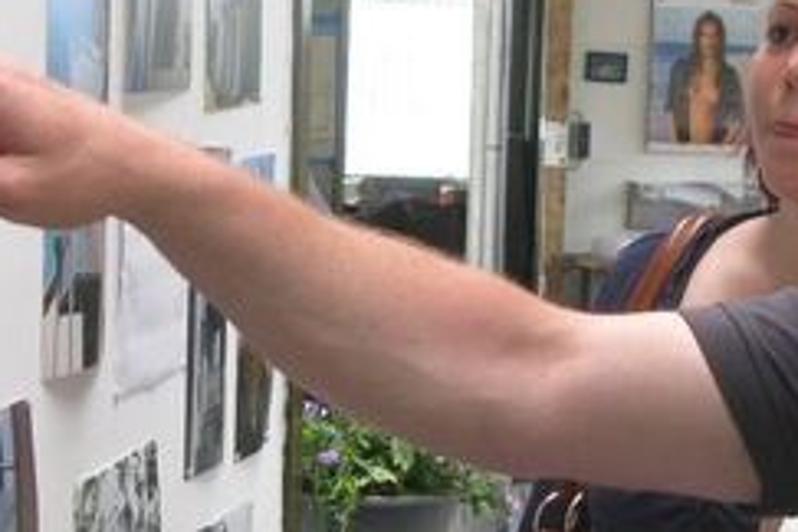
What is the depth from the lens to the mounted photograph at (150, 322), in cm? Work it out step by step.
Opposite edges: (131, 229), (127, 397)
Physical span across the view ≈ 12.4 cm
Apparent span = sqrt((131 - 127)^2 + (397 - 229)^2) = 168 px
Focal length ≈ 2250 px
Distance from the camera = focal length * physical span / apparent span = 2250 * 12.4 / 168 = 166.1 cm
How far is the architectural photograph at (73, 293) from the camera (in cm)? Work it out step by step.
Opposite edges: (75, 229), (71, 377)
Physical span across the view ≈ 9.9 cm
Apparent span = sqrt((75 - 71)^2 + (377 - 229)^2) = 148 px
Distance from the camera = focal length * physical span / apparent span = 2250 * 9.9 / 148 = 150.5 cm
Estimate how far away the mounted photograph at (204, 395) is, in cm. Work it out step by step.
Opposite edges: (200, 295), (197, 477)
Physical span across the view ≈ 15.0 cm
Apparent span = sqrt((200 - 197)^2 + (477 - 295)^2) = 182 px
Distance from the camera = focal length * physical span / apparent span = 2250 * 15.0 / 182 = 185.4 cm
